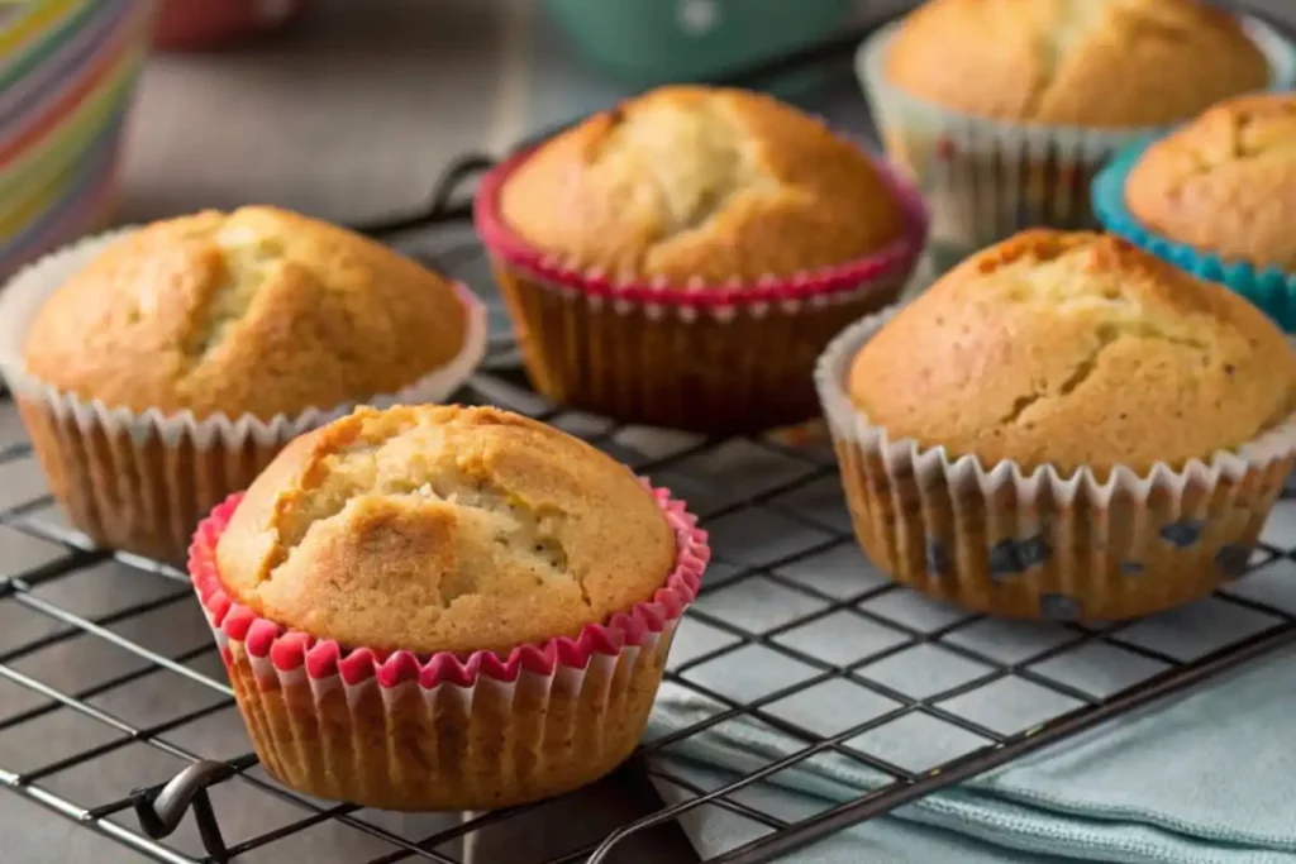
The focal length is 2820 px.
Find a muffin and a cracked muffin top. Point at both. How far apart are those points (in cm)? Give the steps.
Muffin: pixel (443, 609), depth ≈ 38.6 cm
Cracked muffin top: pixel (442, 534), depth ≈ 39.0 cm
Difference across the image ≈ 1.0 cm
Depth difference = 39.0 − 38.6 = 0.4 cm
Total distance = √(difference across the image² + depth difference²) = √(1.0² + 0.4²) = 1.1 cm
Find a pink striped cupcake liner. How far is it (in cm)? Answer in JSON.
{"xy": [446, 696], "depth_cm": 38.7}
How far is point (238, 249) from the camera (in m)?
0.477
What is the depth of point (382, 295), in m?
0.479
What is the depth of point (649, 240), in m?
0.507
